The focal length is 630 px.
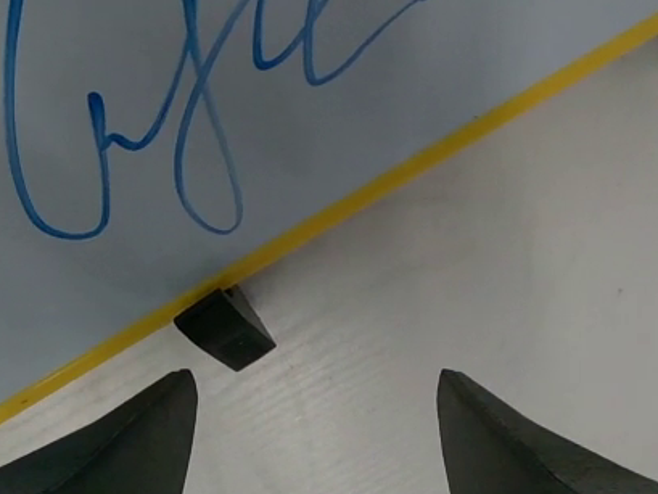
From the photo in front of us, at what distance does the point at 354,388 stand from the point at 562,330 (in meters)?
0.074

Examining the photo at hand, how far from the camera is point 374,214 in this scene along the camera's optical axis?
0.189 m

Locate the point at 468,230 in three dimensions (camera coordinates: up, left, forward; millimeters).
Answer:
(5, -43, 196)

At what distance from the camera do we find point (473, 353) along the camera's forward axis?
20.7 cm

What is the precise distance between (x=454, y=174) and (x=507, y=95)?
40 millimetres

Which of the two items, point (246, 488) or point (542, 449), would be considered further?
point (246, 488)

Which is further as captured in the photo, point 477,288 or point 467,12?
point 477,288

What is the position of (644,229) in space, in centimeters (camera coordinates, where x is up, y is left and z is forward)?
(0.6, -10.4, 20.9)

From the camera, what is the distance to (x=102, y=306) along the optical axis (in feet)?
0.483

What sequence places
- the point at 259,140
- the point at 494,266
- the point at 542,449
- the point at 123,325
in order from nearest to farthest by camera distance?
the point at 542,449
the point at 259,140
the point at 123,325
the point at 494,266

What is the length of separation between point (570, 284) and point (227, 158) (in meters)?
0.130

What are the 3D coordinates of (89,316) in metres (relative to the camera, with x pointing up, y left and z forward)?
(-0.016, 0.057, 0.148)

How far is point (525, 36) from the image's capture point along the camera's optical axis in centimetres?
14.4

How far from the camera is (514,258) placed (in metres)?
0.202

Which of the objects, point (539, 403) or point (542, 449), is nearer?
point (542, 449)

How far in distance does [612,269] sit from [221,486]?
0.487ft

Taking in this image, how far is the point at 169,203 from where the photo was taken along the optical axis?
0.135 metres

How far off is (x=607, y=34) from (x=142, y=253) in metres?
0.120

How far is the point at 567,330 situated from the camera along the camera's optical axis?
21.3cm

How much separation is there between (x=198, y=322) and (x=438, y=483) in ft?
0.386

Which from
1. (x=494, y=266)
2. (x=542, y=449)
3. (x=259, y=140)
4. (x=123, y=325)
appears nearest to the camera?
(x=542, y=449)

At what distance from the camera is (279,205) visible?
14.8 cm

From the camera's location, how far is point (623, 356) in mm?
220
